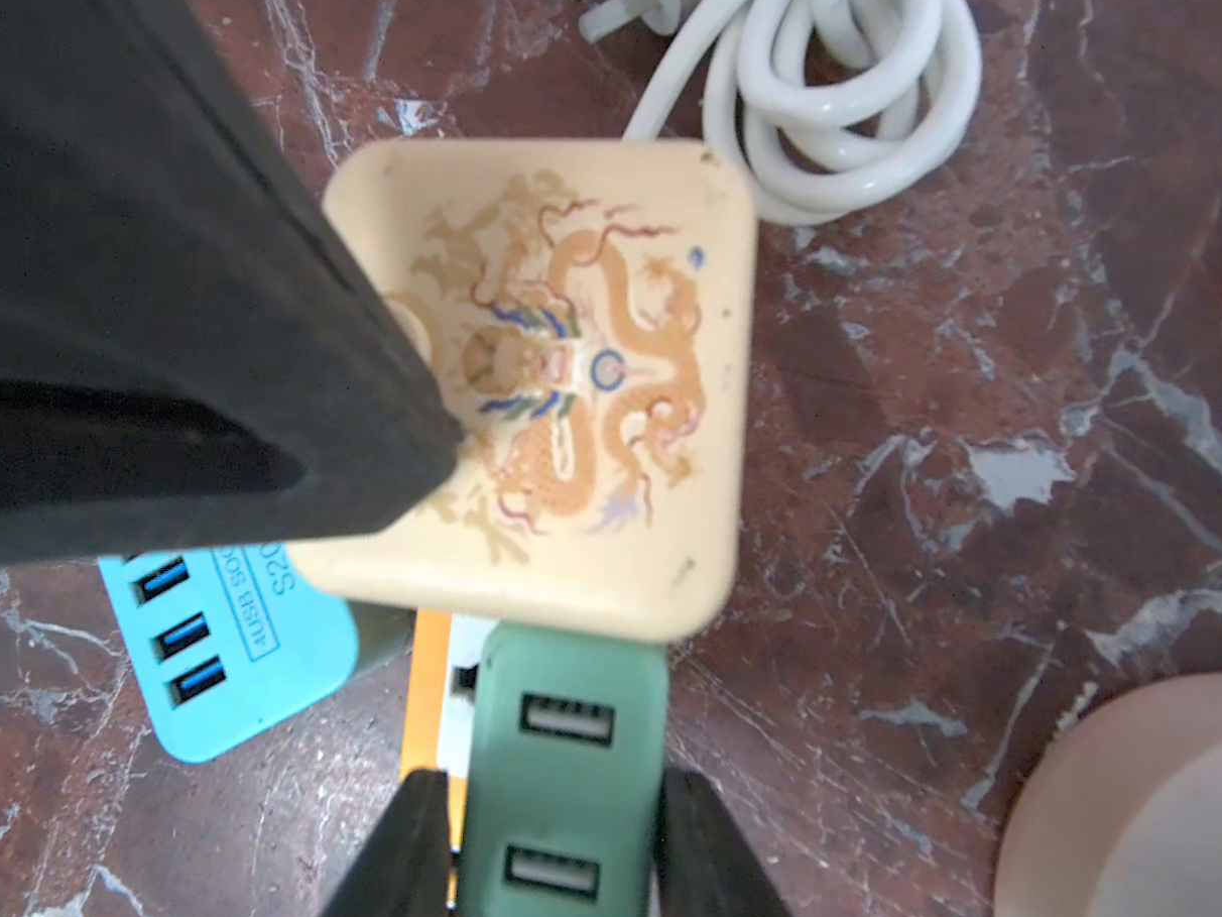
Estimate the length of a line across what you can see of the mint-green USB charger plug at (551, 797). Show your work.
Physical size ≈ 2.4 cm
Edges: (466, 788), (658, 809)
Apparent size = √((658 − 466)² + (809 − 788)²) = 193 px
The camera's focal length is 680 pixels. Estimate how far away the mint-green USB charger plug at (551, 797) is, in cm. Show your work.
Depth = focal length × physical size ÷ apparent size = 680 × 2.4 ÷ 193 = 8.5 cm
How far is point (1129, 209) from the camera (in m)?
0.160
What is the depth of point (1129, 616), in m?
0.150
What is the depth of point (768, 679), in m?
0.158
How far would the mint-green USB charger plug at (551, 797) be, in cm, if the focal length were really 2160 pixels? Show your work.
Depth = focal length × physical size ÷ apparent size = 2160 × 2.4 ÷ 193 = 26.9 cm
